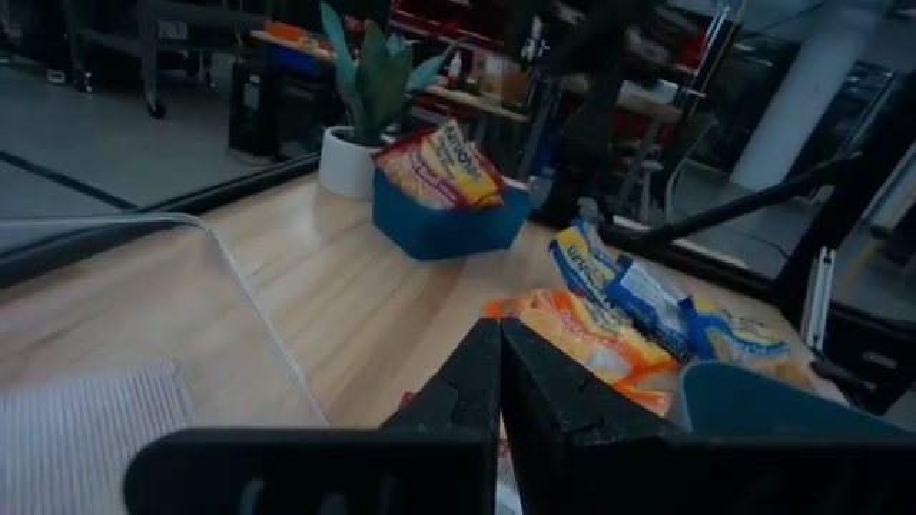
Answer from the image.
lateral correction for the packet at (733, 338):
Right.
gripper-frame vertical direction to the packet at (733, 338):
Down.
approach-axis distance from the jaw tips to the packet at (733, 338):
316 millimetres.
